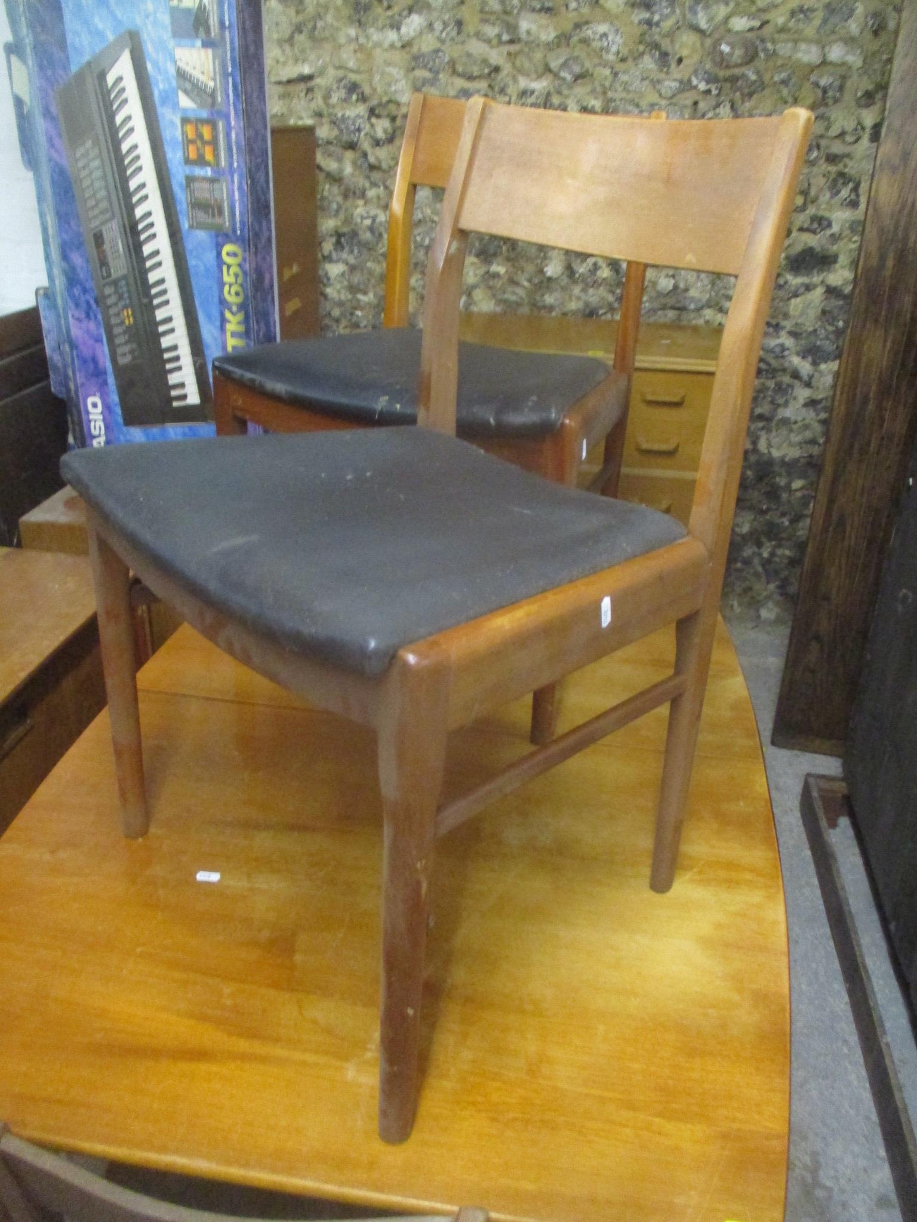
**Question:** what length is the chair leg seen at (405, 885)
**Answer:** 38.5 cm

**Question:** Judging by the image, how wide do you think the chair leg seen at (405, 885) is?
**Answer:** 3.6 cm

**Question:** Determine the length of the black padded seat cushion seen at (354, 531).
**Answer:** 56.8 cm

